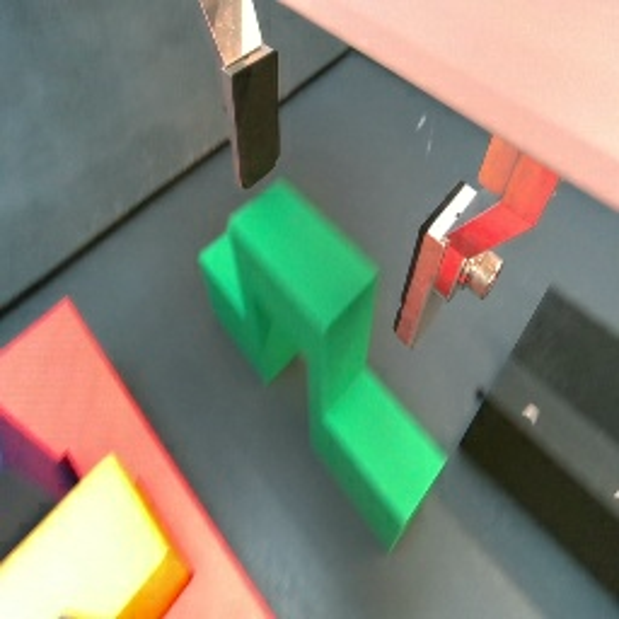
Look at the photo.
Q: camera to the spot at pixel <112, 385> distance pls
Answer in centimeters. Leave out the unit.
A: 18.1
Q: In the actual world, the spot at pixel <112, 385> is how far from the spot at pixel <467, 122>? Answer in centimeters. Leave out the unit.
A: 35.2
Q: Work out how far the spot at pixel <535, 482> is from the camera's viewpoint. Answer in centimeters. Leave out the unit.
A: 18.2
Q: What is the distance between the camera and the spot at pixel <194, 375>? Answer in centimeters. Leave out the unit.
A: 24.5
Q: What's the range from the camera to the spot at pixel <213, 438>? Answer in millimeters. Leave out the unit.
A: 225
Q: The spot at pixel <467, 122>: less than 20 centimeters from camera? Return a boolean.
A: False
